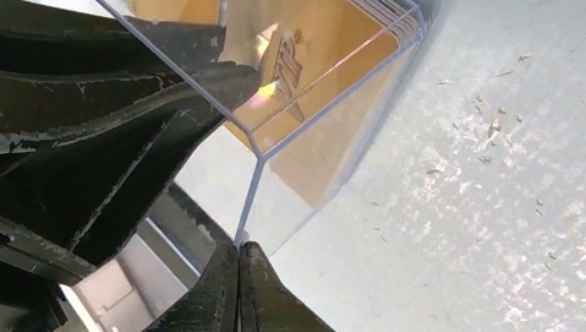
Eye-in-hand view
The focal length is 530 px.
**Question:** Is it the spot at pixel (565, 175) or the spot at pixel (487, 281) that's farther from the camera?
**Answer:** spot at pixel (487, 281)

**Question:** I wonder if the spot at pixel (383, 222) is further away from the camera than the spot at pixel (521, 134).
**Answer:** Yes

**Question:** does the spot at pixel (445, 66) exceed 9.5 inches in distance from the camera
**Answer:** No

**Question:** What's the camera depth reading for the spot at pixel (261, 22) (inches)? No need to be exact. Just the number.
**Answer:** 6

